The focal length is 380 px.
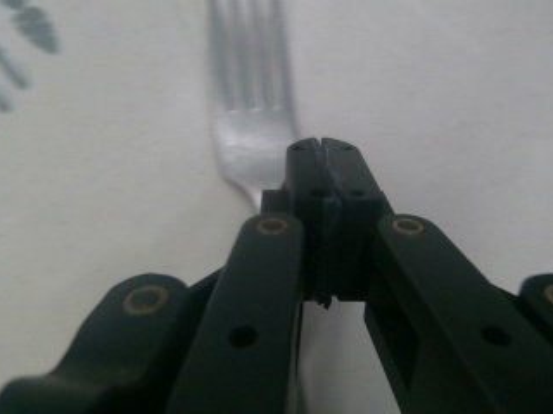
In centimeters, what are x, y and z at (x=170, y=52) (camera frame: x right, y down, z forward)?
(-3.0, -4.5, 10.9)

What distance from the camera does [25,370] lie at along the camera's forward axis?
99 mm

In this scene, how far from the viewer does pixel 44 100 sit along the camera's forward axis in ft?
0.347

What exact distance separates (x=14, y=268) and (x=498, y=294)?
11.3 centimetres

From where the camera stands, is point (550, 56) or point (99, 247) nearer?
point (99, 247)

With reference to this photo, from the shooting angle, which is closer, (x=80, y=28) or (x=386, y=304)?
(x=386, y=304)

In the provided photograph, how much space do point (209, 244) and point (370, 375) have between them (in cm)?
6.0

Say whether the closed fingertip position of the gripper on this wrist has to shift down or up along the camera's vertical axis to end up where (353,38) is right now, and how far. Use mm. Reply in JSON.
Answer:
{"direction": "up", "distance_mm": 48}

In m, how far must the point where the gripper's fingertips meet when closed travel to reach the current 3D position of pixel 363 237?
0.029

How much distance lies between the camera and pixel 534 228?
118mm

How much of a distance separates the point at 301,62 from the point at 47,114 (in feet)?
0.240

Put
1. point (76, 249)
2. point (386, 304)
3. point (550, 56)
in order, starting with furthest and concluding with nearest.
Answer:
1. point (550, 56)
2. point (76, 249)
3. point (386, 304)

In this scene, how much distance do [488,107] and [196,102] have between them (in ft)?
0.305

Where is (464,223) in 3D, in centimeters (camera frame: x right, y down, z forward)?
(5.9, 0.5, 11.5)

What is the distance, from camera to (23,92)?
10.6cm

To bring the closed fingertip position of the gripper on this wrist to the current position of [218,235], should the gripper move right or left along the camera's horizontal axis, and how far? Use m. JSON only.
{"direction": "left", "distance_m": 0.026}

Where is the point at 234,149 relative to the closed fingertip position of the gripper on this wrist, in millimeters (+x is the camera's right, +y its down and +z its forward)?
(-22, -12, 1)

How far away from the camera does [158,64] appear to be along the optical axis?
10.9 centimetres

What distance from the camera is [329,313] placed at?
10.8 centimetres

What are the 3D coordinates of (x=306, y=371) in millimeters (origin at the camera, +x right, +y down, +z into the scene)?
(9, 47, 106)

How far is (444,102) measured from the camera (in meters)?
0.117

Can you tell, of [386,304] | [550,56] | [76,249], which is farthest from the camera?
[550,56]

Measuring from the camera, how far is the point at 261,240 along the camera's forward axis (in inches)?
2.94

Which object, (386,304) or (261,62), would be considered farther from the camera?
(261,62)

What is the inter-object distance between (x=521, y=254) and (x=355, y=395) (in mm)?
69

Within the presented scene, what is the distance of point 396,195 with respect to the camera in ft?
0.370
